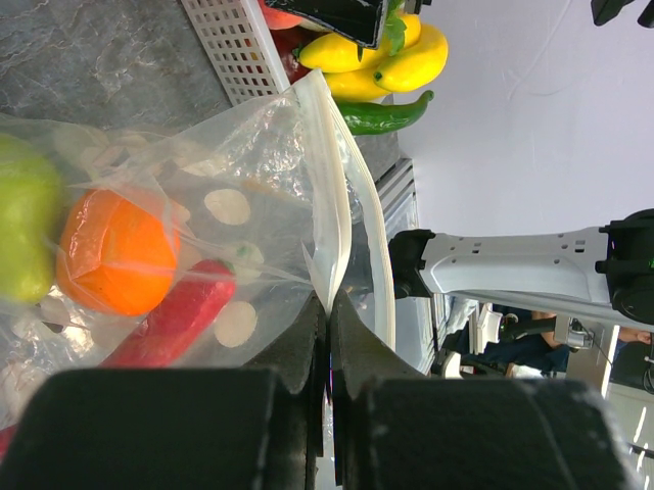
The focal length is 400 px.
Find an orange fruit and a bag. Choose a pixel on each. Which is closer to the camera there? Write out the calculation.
Orange fruit: pixel (117, 255), depth ≈ 21.6 cm
Bag: pixel (194, 239), depth ≈ 24.5 cm
Compare the depths: 21.6 < 24.5
Answer: orange fruit
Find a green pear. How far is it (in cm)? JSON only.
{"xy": [31, 181], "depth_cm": 21.5}
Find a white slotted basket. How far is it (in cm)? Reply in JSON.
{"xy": [230, 28], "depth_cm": 29.6}
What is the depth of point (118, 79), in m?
0.30
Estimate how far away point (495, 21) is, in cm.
59.9
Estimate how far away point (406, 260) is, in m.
0.52
